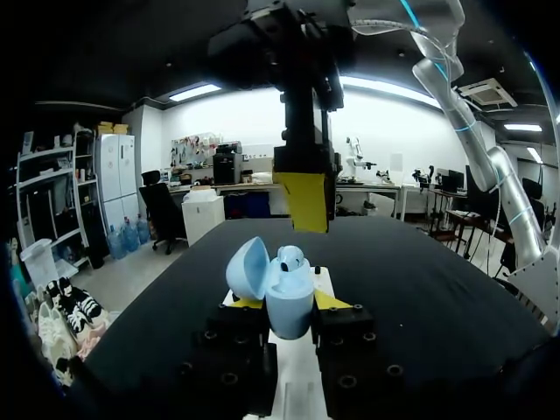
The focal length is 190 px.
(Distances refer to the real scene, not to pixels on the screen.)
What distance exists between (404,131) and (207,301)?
3629 mm

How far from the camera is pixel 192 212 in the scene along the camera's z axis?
199.1 cm

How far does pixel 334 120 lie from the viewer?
8.765 feet

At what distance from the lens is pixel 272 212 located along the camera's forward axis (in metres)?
3.158

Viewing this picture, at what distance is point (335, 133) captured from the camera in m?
2.723

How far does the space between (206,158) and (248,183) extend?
115.5 cm

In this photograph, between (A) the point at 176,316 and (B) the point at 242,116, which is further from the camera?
(B) the point at 242,116

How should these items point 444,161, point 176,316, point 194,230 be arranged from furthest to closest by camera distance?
point 444,161
point 194,230
point 176,316

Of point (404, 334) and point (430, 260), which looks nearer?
point (404, 334)

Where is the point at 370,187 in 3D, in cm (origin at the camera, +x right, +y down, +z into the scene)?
(98.8, -41.7, 218.1)

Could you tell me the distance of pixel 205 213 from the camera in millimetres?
2010

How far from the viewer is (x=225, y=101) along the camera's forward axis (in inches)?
105.75

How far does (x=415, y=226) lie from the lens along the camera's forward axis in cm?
288.4

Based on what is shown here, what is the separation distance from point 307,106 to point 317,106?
13mm

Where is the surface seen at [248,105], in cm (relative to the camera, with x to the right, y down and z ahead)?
(-76.5, -200.5, 270.3)

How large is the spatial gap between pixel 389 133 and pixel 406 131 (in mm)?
383

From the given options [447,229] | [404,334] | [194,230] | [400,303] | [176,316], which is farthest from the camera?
[447,229]

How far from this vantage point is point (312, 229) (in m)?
0.102

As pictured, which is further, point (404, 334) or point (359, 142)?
point (359, 142)

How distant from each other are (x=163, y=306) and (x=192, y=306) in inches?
2.08

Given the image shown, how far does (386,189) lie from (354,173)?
615 millimetres

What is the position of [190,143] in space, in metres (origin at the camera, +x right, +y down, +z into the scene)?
(-1.917, -1.449, 2.851)

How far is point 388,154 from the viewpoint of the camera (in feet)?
8.959
